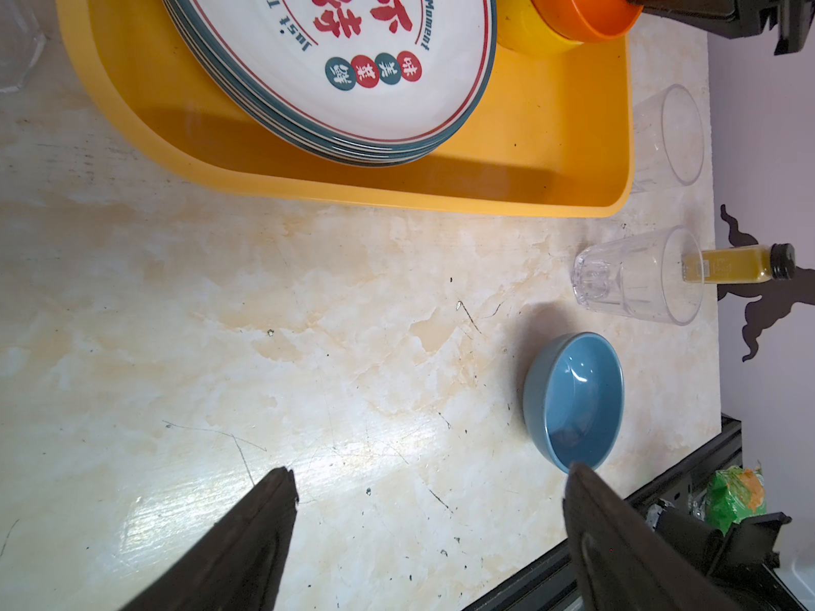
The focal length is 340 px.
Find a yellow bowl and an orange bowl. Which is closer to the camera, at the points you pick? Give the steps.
Yellow bowl: at (525, 34), depth ≈ 26.3 cm
Orange bowl: at (583, 20), depth ≈ 23.6 cm
Comparison: 23.6 < 26.3
Answer: orange bowl
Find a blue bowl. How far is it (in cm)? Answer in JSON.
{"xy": [572, 385], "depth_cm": 34.4}
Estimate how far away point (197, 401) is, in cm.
18.9
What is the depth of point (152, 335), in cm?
17.9
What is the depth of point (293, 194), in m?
0.15
